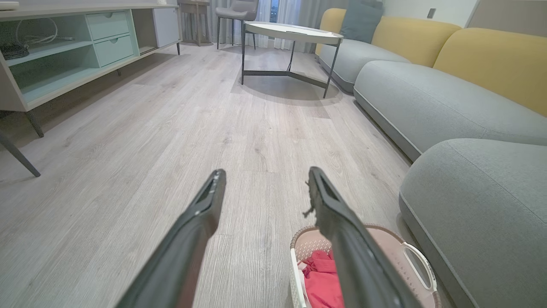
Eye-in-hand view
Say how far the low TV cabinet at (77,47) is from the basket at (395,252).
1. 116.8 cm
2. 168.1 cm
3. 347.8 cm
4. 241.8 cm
2
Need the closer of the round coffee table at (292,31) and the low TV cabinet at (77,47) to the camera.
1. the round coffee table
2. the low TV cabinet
2
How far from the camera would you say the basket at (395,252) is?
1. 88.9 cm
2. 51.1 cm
2
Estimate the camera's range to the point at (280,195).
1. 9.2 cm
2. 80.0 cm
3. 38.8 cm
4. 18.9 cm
2
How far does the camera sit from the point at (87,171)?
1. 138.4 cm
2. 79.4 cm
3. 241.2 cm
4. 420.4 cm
2
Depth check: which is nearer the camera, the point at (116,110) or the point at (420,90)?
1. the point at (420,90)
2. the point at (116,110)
1
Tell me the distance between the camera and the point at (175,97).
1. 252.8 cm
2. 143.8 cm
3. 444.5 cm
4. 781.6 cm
2
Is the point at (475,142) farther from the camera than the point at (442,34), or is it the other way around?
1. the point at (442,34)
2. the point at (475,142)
1
